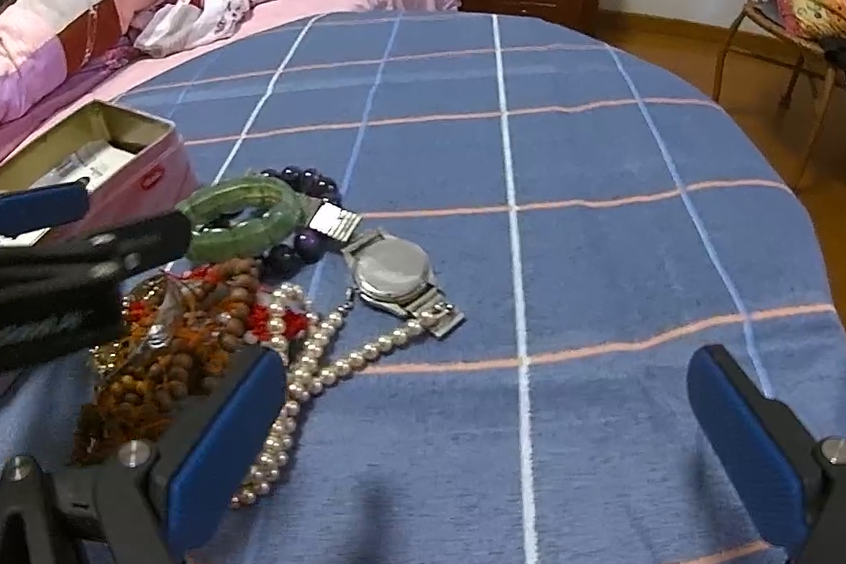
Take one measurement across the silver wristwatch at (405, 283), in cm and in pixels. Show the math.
Physical span ≈ 3.1 cm
Edge pixels: (370, 304), (431, 268)
Apparent span = sqrt((431 - 370)^2 + (304 - 268)^2) = 71 px
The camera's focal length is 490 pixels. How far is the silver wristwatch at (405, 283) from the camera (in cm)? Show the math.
Depth = focal length * physical span / apparent span = 490 * 3.1 / 71 = 21.4 cm
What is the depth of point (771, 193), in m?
0.234
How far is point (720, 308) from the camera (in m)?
0.180
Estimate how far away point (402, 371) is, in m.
0.178
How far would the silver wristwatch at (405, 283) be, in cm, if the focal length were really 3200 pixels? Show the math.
Depth = focal length * physical span / apparent span = 3200 * 3.1 / 71 = 139.7 cm
